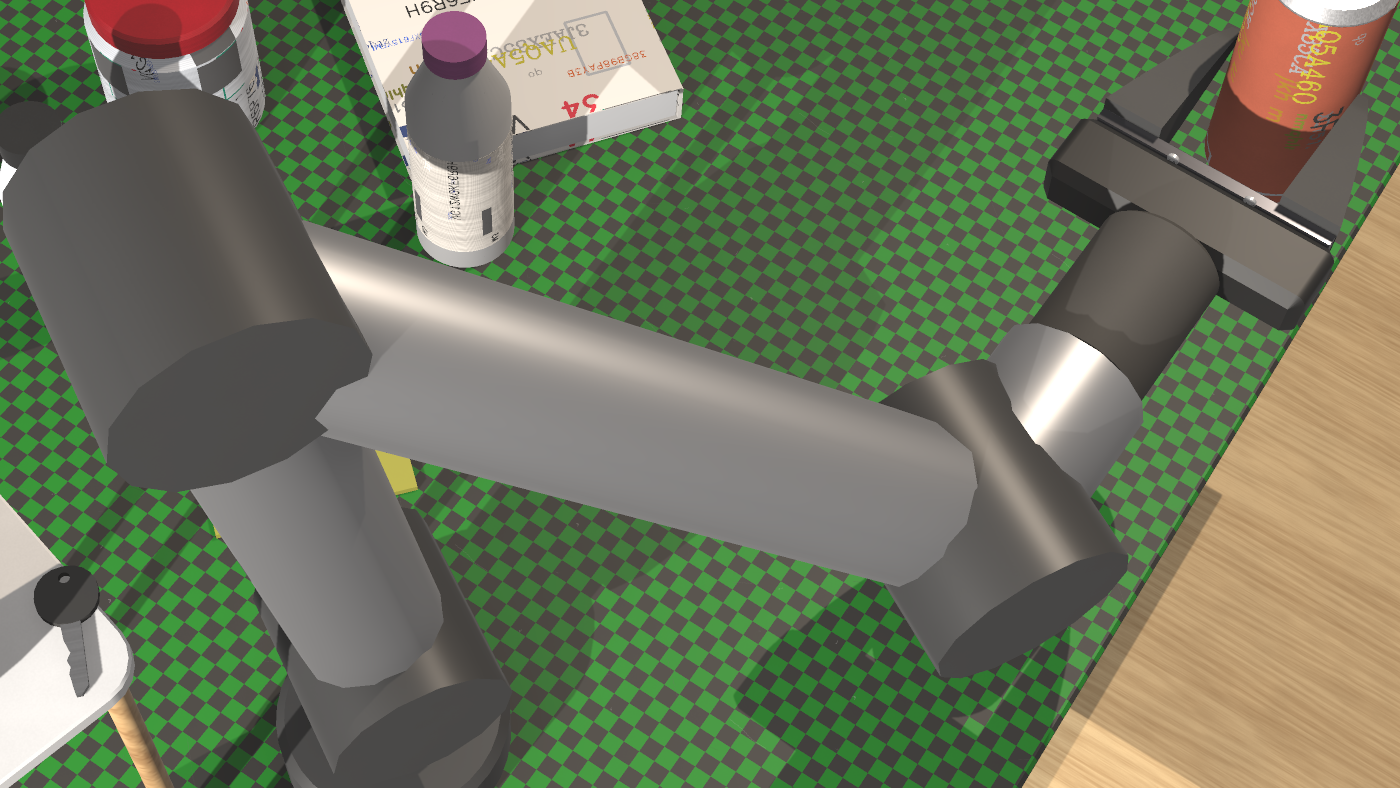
**Say the depth of the key at (x=69, y=613). Round it.**
Estimated at 0.74 metres.

**Range to the surface at (x=326, y=706)? Round it.**
Around 0.87 metres.

**Which sits in front relative to the camera, the surface at (x=474, y=638) or the bottle at (x=460, y=145)?**
The surface at (x=474, y=638), it seems.

**For this image, determine the depth of the surface at (x=526, y=54). Round it.**
Roughly 1.17 metres.

**How far is the surface at (x=429, y=138) from where the picture was taken? Round it.**
It's roughly 1.04 metres from the lens.

